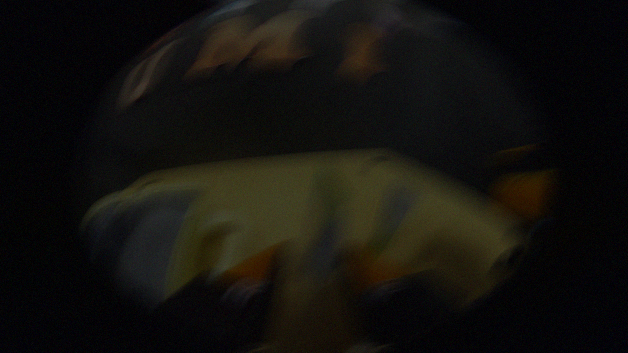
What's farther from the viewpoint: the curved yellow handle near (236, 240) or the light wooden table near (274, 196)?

light wooden table

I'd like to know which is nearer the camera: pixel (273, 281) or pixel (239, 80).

pixel (273, 281)

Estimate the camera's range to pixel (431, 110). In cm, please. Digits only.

55.5

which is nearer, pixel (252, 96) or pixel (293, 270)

pixel (293, 270)

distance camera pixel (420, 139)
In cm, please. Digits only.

70.6

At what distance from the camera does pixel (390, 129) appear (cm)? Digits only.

67.0

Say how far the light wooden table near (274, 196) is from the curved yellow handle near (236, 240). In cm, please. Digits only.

19.8

